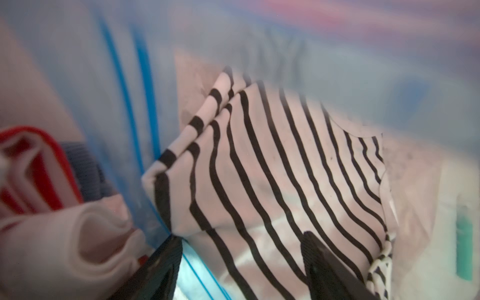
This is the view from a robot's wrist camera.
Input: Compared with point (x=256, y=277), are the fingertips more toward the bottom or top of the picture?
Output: top
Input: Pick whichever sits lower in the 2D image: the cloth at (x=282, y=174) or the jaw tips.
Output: the jaw tips
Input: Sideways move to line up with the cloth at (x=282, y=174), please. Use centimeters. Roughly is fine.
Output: 4 right
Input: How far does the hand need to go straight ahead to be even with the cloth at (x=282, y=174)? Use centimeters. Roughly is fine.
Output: 6
